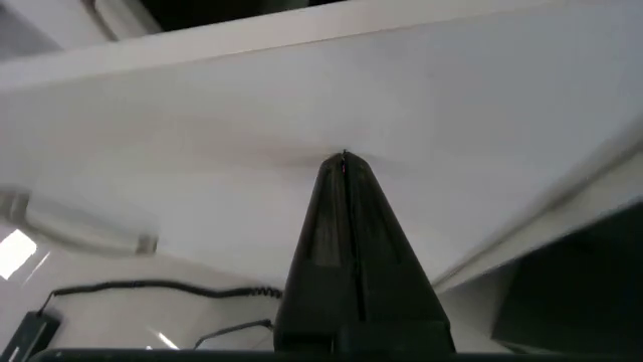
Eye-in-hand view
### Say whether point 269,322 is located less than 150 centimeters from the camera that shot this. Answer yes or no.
yes

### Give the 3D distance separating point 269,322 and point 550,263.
70.5 centimeters

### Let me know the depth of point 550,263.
72.4 centimeters

